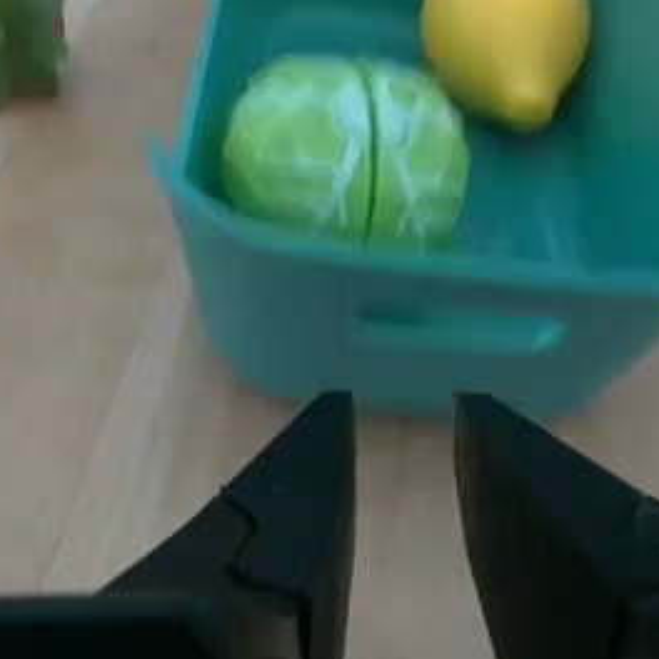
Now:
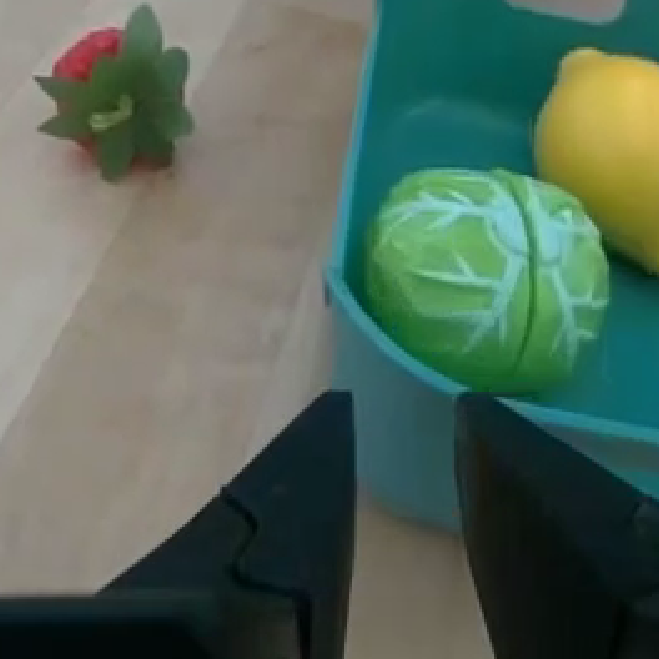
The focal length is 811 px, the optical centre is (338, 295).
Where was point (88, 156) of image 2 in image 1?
out of view
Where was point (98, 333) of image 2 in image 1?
out of view
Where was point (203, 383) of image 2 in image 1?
[84, 305]
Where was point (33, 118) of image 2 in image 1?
out of view
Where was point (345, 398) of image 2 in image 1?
on the gripper
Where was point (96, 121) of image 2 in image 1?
out of view
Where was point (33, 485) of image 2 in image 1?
out of view
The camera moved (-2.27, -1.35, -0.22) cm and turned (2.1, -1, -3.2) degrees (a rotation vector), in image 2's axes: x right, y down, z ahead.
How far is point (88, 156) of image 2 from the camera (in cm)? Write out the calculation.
Same point in image 1: out of view, so can't triangulate
Estimated depth ≈ 21.9 cm
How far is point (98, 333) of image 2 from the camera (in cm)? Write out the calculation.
Same point in image 1: out of view, so can't triangulate
Estimated depth ≈ 18.3 cm
